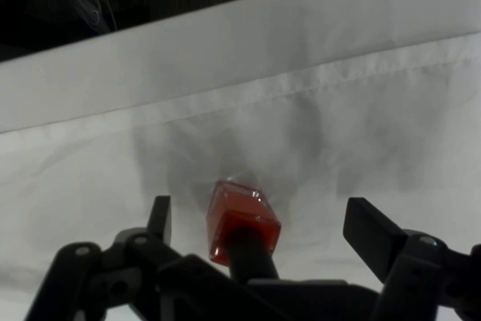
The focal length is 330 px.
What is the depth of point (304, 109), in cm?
17.3
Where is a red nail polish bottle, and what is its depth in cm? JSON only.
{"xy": [245, 209], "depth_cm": 14.7}
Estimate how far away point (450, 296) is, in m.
0.113
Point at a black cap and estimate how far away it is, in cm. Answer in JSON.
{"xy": [251, 262], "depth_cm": 11.9}
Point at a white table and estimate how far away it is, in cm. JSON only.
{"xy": [67, 178], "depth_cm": 18.2}
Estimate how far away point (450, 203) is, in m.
0.187
